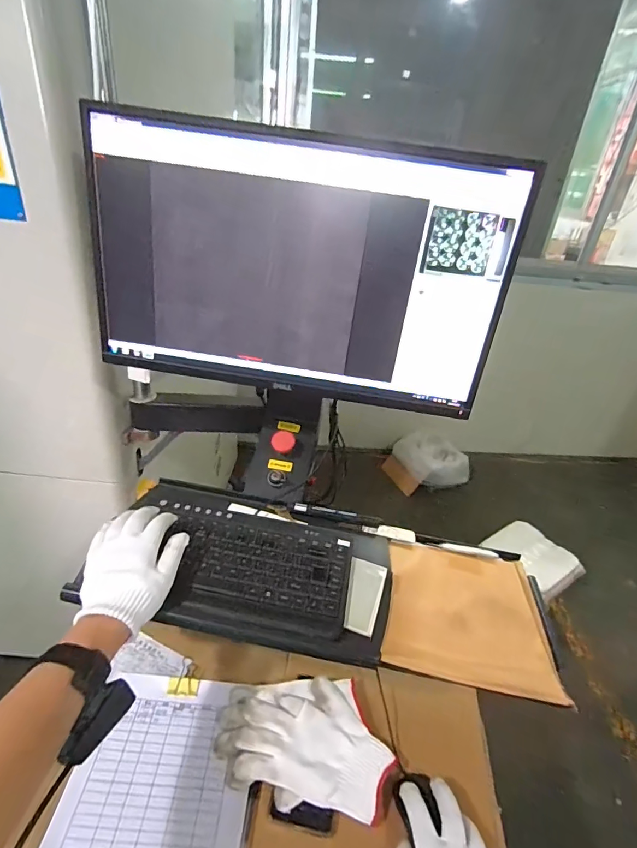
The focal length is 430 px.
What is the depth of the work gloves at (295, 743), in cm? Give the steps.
Edges: (216, 751), (393, 752)
Actual size ≈ 22.8 cm
Size in the image = √((393 - 216)² + (752 - 751)²) = 177 px
Depth = focal length × actual size / size in the image = 430 × 22.8 / 177 = 55.4 cm
